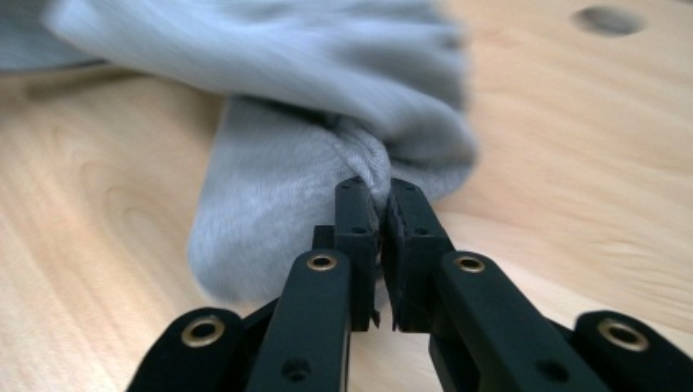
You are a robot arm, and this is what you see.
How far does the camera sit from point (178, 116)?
235 mm

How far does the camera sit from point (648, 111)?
235 mm

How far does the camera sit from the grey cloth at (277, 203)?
131 mm

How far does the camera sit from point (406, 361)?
146 mm

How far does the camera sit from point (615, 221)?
185 mm

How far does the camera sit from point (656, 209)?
189 mm

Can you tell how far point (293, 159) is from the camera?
143 mm

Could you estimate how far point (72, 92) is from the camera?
251 mm

